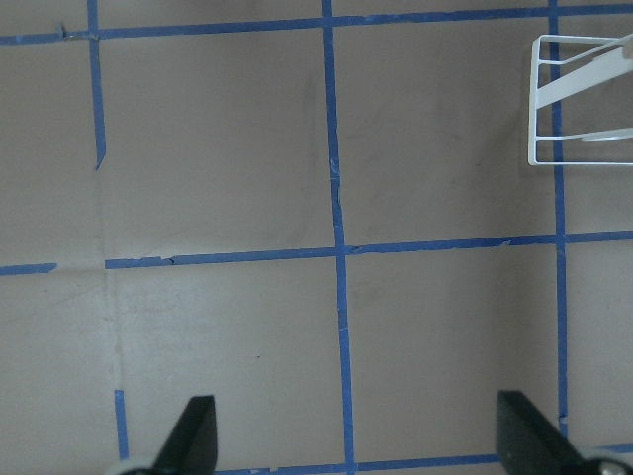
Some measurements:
1. camera to the spot at pixel (246,248) distance pls
(A) 19.3 inches
(B) 12.1 inches
A
2. I want to know how far the spot at pixel (128,144) is from the camera.
(A) 19.0 inches
(B) 53.8 inches
(C) 11.3 inches
(D) 31.9 inches
A
3. Tell me the distance between the camera and the spot at pixel (514,337).
(A) 33.7 inches
(B) 19.7 inches
(C) 11.5 inches
B
4. What's the z-distance of the spot at pixel (134,350) from the camera?
(A) 12.6 inches
(B) 8.2 inches
(C) 5.3 inches
(D) 19.5 inches
D
5. Measure the straight-line distance from the spot at pixel (246,248) to the spot at pixel (514,337).
(A) 7.6 inches
(B) 12.0 inches
B
